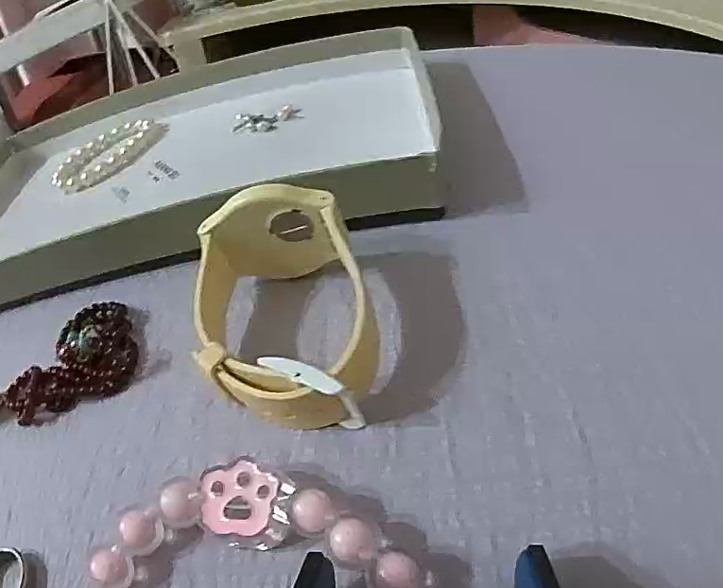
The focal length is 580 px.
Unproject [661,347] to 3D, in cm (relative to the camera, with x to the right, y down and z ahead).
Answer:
(9.0, 1.3, 15.9)

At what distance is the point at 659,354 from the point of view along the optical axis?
15.8 centimetres

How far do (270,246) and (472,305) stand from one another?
0.227 feet

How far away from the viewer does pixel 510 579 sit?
116 millimetres

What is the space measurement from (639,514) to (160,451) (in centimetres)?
13.4

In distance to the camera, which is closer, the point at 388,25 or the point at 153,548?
the point at 153,548

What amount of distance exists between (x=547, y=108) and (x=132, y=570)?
0.282m

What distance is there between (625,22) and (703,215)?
50.0 cm

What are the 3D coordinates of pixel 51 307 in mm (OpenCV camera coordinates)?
(-137, 0, 233)

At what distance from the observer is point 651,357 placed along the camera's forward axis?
157 millimetres

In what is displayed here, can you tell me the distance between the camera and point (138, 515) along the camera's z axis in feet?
0.452

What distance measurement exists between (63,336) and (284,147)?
14.5 cm

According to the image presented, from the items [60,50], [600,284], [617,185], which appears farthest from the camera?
[60,50]

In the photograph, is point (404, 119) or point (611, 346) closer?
point (611, 346)

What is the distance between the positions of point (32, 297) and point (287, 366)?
16.4 centimetres

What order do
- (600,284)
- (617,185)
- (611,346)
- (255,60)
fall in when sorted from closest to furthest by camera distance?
1. (611,346)
2. (600,284)
3. (617,185)
4. (255,60)

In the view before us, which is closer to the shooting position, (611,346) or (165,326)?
(611,346)

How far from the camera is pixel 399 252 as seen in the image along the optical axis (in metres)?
0.212

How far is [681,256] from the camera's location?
189mm

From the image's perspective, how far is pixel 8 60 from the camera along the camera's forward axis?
0.614 metres

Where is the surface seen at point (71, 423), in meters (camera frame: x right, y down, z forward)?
(-0.100, 0.039, 0.179)

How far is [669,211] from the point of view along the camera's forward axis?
0.689 feet

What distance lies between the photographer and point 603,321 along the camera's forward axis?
171 millimetres
